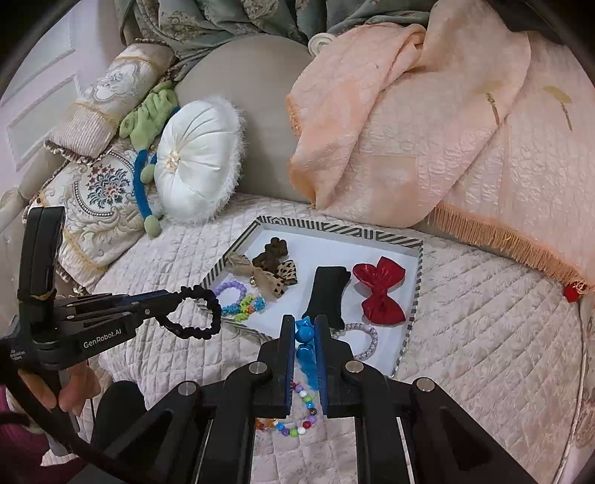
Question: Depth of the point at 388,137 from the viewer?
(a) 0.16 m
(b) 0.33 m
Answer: b

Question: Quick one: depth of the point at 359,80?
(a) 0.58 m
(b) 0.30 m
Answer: b

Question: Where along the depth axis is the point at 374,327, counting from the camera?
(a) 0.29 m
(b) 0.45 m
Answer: a

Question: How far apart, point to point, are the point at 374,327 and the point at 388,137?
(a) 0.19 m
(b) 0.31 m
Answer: b

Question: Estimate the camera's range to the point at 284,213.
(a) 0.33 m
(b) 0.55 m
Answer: b

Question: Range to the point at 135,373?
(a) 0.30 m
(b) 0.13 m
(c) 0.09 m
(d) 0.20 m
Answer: a

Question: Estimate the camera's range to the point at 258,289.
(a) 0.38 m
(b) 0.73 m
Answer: a

